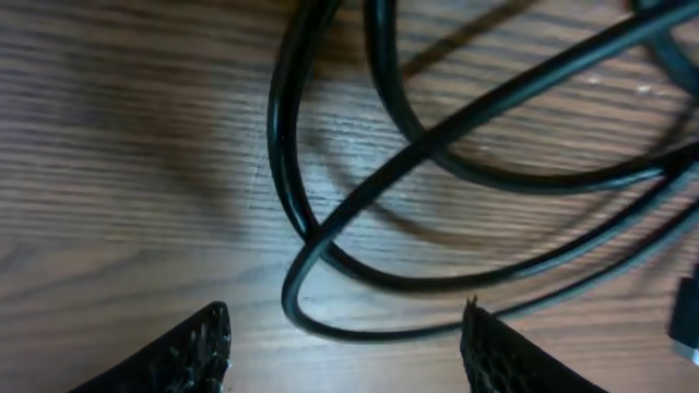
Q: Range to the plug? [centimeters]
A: ~12.1cm.
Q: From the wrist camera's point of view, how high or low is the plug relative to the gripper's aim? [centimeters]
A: 2.3cm down.
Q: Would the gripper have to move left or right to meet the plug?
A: Right.
